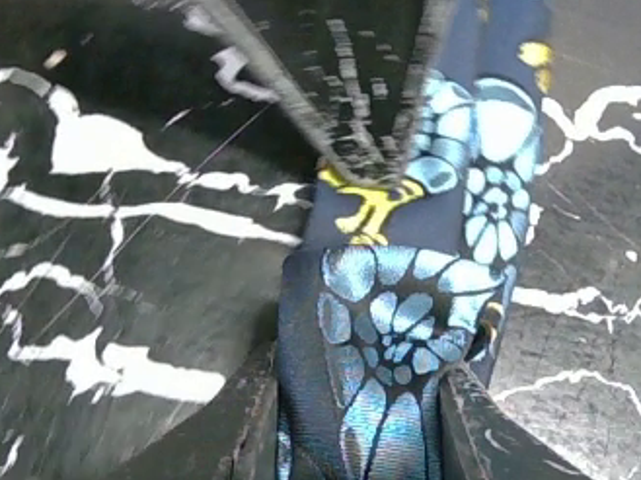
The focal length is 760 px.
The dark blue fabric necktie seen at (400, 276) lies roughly 0.028 m from the fingertips.
